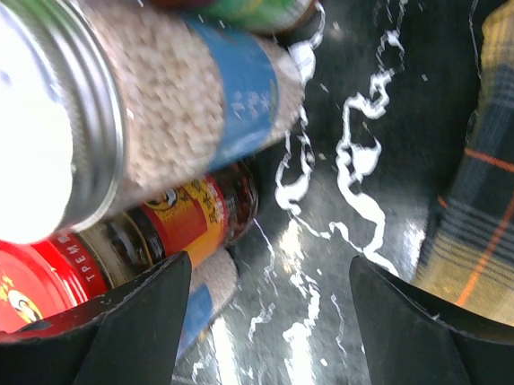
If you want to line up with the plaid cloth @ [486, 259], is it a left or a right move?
Right
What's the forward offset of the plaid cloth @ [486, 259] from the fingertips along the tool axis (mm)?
5mm
